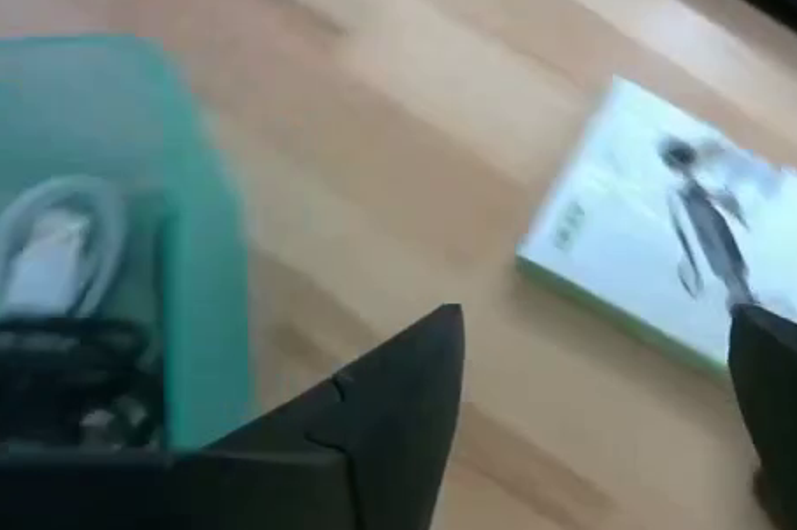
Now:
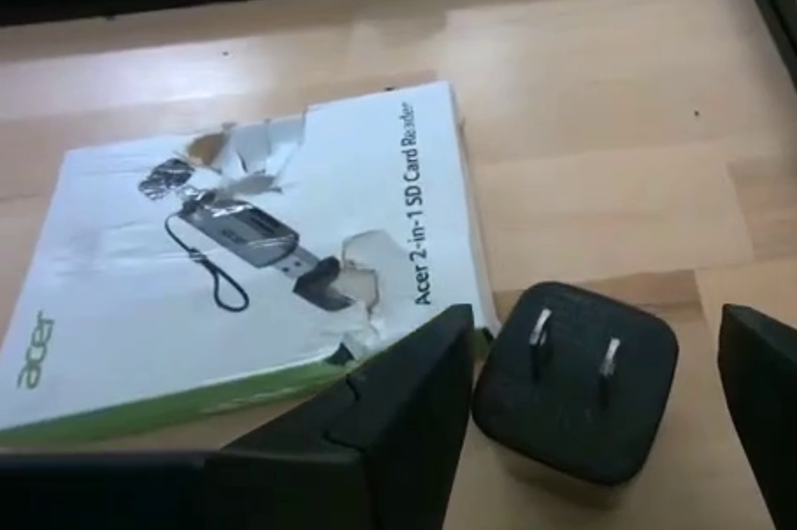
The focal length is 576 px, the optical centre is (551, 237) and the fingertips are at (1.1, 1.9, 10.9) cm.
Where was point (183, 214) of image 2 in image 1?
[680, 194]
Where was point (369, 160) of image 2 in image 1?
out of view
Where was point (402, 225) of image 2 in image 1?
out of view
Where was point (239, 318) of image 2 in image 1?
[690, 301]
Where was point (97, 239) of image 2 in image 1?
[625, 170]
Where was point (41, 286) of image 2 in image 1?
[584, 184]
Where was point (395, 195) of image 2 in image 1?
out of view
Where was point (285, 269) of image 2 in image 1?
[728, 284]
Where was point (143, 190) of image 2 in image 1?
[661, 153]
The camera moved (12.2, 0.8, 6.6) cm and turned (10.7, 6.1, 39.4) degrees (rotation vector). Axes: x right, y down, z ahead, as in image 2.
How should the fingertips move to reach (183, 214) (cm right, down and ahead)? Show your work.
In image 1: (680, 194)
Lens distortion: small
Corrected for the turn = (680, 194) rotated by (-10.7, -6.1, -39.4) degrees = (601, 243)
Parallax in x = 601 − 183 = 418 px
Pixels from centre = 601 − 551 = 50 px
Depth = (focal length × move right − pixels from centre × move ahead) ÷ parallax = (576 × 12.2 − 50 × 6.6) ÷ 418 = (7027.2 − 330) ÷ 418 = 6697.2 ÷ 418 = 16.0 cm
Right of the camera = (x − centre x) × depth ÷ focal length = (183 − 551) × 16.0 ÷ 576 = -10.2 cm
Down from the camera = (y − centre y) × depth ÷ focal length = (214 − 237) × 16.0 ÷ 576 = -0.6 cm
From the fingertips = (right, down, depth) − fingertips = (-10.2, -0.6, 16.0) − (1.1, 1.9, 10.9) = (-11.3, -2.5, 5.1) cm
If I closed now, would that point be between the fingertips? no
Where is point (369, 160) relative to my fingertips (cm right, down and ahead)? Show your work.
In image 1: out of view, so can't triangulate
Depth by eye ≈ 16.6 cm
Right of the camera = (x − centre x) × depth ÷ focal length = (369 − 551) × 16.6 ÷ 576 = -5.2 cm
Down from the camera = (y − centre y) × depth ÷ focal length = (160 − 237) × 16.6 ÷ 576 = -2.2 cm
From the fingertips = (right, down, depth) − fingertips = (-5.2, -2.2, 16.6) − (1.1, 1.9, 10.9) = (-6.3, -4.1, 5.7) cm
If I closed now, would that point be between the fingertips? no
